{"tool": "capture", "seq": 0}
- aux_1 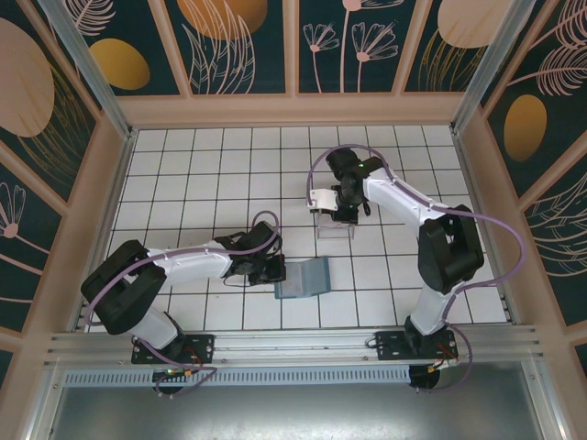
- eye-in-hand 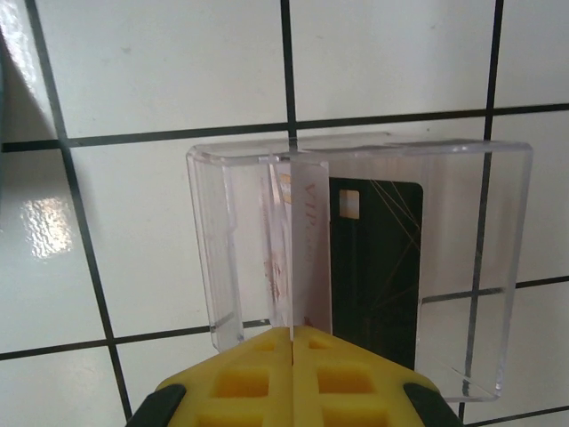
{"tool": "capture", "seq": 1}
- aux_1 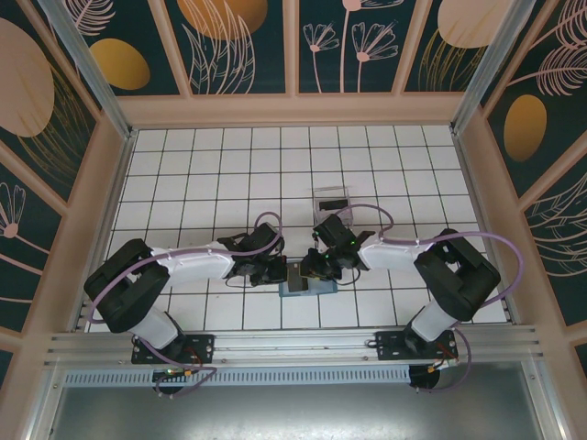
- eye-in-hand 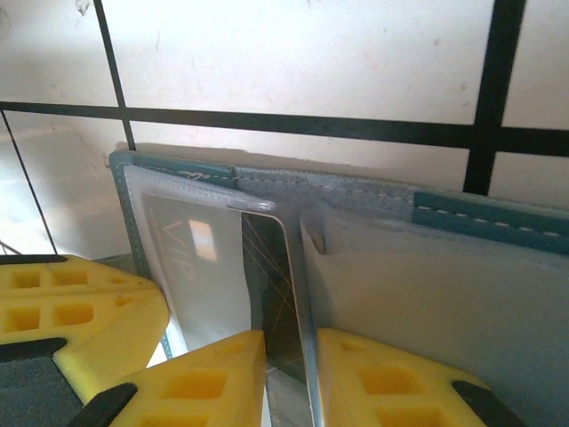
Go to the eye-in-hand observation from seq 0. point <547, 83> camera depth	174 millimetres.
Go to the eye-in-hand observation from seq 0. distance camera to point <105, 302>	172 millimetres.
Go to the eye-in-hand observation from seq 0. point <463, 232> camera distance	182 millimetres.
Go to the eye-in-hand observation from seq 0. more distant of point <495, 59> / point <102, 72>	Point <495, 59>.
